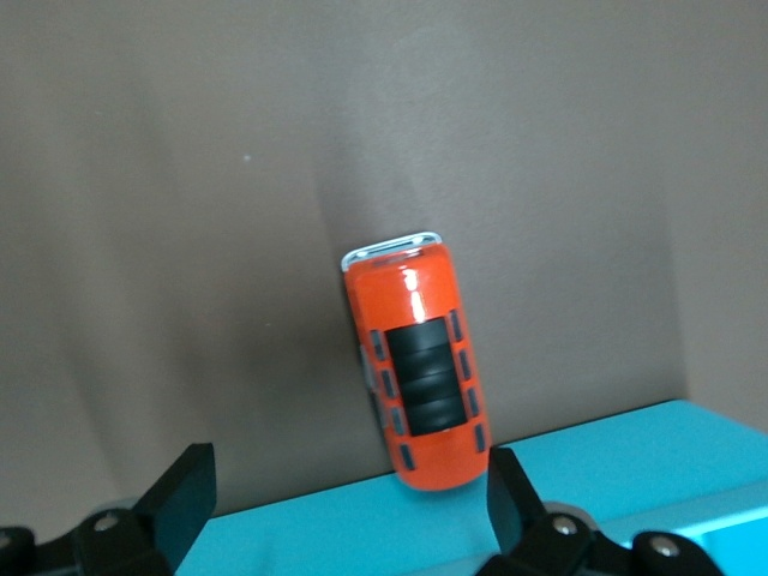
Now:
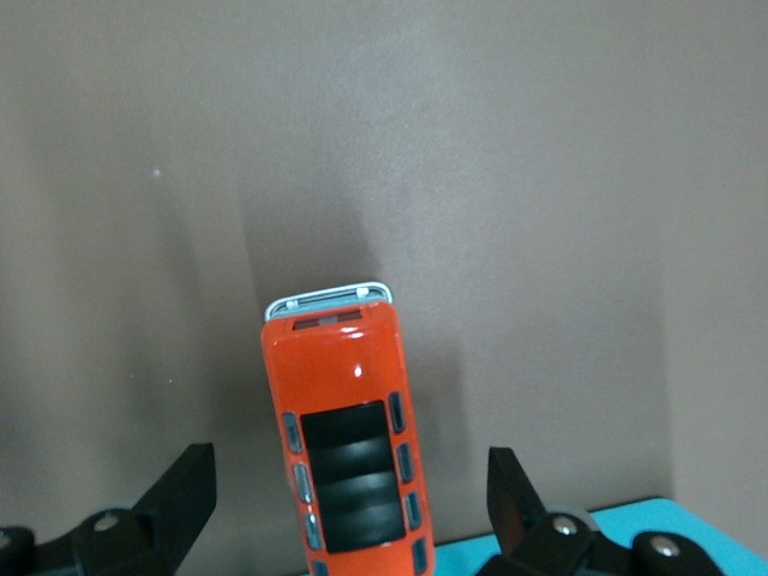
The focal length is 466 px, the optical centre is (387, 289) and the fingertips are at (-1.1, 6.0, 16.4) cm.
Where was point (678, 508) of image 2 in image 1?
[693, 407]
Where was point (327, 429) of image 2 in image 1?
[404, 340]
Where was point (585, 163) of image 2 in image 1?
[595, 119]
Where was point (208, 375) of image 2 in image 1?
[297, 316]
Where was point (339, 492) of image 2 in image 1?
[414, 389]
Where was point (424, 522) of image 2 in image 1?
[481, 411]
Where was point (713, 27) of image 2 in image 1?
out of view
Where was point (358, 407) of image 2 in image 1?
[426, 322]
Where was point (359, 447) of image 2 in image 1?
[428, 353]
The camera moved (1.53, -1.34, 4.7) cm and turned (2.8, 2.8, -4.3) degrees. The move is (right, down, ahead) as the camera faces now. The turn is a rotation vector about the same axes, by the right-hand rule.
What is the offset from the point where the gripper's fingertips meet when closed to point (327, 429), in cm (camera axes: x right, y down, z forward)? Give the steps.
In image 1: (404, 340)
Lens distortion: small
Without the rotation = (404, 340) rotated by (-2.8, -2.8, 4.3) degrees = (377, 363)
Disparity in y = 363 - 429 = -66 px
Pixels from centre = 363 - 289 = 74 px
Depth = (focal length × move down - pixels from centre × move ahead) / disparity = (466 × (-1.34) - 74 × 4.7) / (-66) = (-624.44 - 347.8) / (-66) = -972.24 / (-66) = 14.7 cm
Right of the camera = (x - centre x) × depth / focal length = (327 - 387) × 14.7 / 466 = -1.9 cm
Down from the camera = (y - centre y) × depth / focal length = (429 - 289) × 14.7 / 466 = 4.4 cm
From the fingertips = (right, down, depth) - fingertips = (-1.9, 4.4, 14.7) - (-1.1, 6.0, 16.4) = (-0.8, -1.6, -1.7) cm
Between the fingers? maybe
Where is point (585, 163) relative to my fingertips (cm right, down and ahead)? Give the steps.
In image 1: (595, 119)
Lens distortion: small, but the parallax is too slight for a reliable depth
Estimated depth ≈ 20.6 cm
Right of the camera = (x - centre x) × depth / focal length = (585 - 387) × 20.6 / 466 = 8.8 cm
Down from the camera = (y - centre y) × depth / focal length = (163 - 289) × 20.6 / 466 = -5.6 cm
From the fingertips = (right, down, depth) - fingertips = (8.8, -5.6, 20.6) - (-1.1, 6.0, 16.4) = (9.9, -11.6, 4.2) cm
Between the fingers? no
